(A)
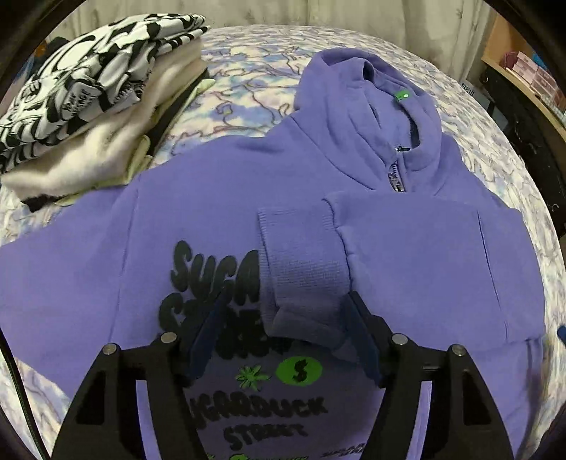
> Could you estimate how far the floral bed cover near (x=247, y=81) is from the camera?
About 26.1 centimeters.
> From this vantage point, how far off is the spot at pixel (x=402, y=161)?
About 19.0 centimeters.
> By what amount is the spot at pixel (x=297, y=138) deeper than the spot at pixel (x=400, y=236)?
About 3.0 centimeters.
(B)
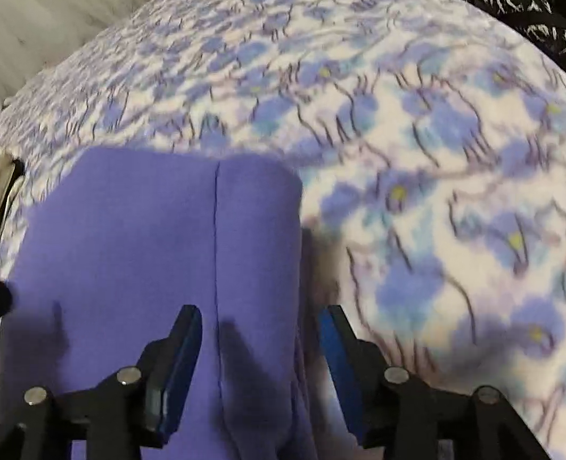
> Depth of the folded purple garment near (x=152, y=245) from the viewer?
About 16.0 centimeters.
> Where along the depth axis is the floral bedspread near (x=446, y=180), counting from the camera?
About 22.2 centimeters.
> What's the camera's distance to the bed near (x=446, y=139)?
About 23.7 centimeters.
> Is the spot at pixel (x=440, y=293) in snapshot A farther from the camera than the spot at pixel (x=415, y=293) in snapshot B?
Nope.
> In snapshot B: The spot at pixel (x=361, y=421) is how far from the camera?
About 6.8 centimeters.
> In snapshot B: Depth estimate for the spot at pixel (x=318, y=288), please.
About 21.2 centimeters.
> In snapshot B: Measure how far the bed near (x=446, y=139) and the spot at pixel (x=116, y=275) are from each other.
About 25.6 centimeters.
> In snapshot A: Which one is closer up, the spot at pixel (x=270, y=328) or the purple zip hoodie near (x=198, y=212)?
The spot at pixel (x=270, y=328).
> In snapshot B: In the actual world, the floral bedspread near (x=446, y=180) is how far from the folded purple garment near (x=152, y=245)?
About 20.5 centimeters.
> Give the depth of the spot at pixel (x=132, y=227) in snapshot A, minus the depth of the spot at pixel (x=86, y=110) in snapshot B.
-36.0 centimeters.
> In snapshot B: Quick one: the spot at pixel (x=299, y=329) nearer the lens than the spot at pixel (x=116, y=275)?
Nope.
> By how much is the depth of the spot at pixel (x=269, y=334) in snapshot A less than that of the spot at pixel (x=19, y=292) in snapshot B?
3.3 centimeters.
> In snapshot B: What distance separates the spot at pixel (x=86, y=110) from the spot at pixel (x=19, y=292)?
About 47.3 centimeters.
